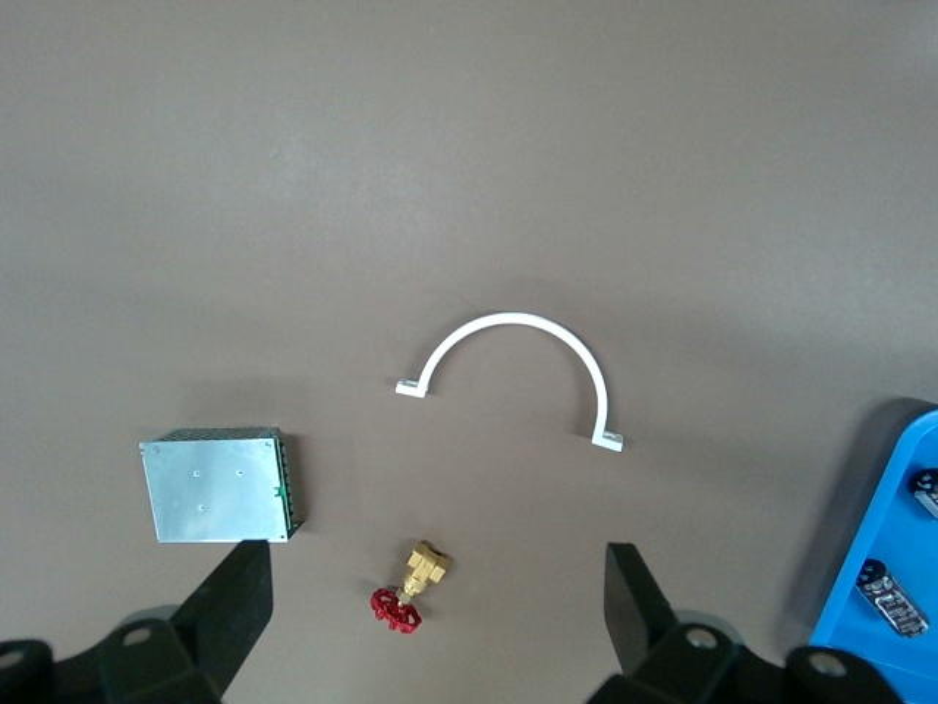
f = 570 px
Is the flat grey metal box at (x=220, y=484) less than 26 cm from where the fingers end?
No

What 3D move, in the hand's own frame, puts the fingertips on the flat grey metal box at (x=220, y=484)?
Left by 21.8 cm, down by 8.1 cm and forward by 33.8 cm

